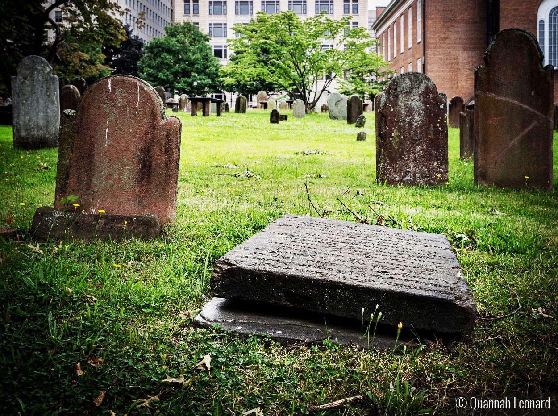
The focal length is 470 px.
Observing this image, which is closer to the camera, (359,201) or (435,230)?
(435,230)

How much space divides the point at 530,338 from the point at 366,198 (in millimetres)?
3213

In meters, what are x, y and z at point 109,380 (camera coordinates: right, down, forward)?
(-0.77, 0.79, 2.12)

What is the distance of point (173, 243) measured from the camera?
3830mm

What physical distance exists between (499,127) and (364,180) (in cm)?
201

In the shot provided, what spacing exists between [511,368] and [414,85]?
520cm

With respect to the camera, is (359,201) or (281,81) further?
(281,81)

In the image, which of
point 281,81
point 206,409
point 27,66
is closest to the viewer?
point 206,409

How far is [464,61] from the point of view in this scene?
1312 inches

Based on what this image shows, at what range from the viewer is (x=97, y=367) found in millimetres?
2205

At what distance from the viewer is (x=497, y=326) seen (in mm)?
2645

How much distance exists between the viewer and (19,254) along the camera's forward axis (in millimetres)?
3393

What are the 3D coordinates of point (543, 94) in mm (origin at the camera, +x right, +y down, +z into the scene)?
(3618, -1551, 6383)

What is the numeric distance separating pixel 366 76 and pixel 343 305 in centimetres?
3985

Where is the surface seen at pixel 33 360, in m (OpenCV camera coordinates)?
(-1.16, 0.72, 2.20)

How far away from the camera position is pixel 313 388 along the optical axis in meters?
2.12

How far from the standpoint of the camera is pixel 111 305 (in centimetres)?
276

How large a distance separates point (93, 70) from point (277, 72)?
10429 mm

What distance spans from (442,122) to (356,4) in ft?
233

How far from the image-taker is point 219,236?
4.08 metres

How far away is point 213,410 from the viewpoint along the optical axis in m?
1.98

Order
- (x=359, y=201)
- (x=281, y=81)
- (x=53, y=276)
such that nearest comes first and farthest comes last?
1. (x=53, y=276)
2. (x=359, y=201)
3. (x=281, y=81)

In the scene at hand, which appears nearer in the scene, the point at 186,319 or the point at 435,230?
the point at 186,319
